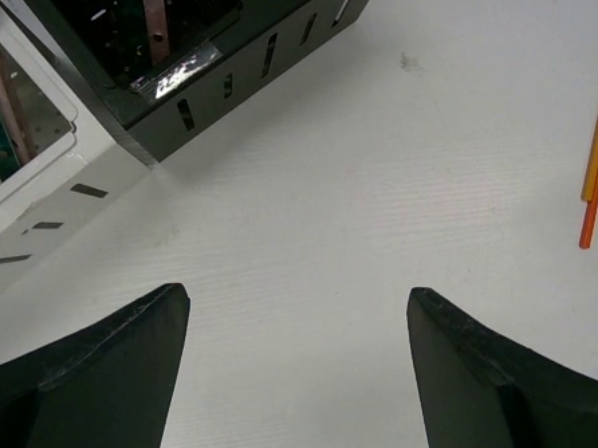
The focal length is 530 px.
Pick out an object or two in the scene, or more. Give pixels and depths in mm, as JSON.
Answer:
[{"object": "black caddy", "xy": [243, 67], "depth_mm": 304}]

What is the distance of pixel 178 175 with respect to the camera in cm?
38.7

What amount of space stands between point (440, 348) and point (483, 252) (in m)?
0.326

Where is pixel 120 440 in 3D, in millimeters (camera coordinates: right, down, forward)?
(-35, 43, 102)

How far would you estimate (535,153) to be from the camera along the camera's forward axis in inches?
16.62

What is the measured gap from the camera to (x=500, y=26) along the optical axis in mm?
422

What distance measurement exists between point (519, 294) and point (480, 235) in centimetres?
5.9

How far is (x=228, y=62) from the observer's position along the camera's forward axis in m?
0.272

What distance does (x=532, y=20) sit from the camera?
42.5cm

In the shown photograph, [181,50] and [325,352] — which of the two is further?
[325,352]

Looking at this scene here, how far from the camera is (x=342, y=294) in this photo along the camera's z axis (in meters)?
0.400

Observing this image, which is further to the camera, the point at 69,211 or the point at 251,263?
the point at 251,263

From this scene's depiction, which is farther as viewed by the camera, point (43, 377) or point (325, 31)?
point (325, 31)

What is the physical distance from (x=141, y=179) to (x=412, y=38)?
0.235 metres

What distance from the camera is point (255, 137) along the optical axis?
1.296ft

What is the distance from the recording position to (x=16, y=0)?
0.380 meters

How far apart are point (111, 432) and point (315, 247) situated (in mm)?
304

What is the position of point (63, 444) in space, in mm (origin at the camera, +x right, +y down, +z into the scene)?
(-36, 34, 81)
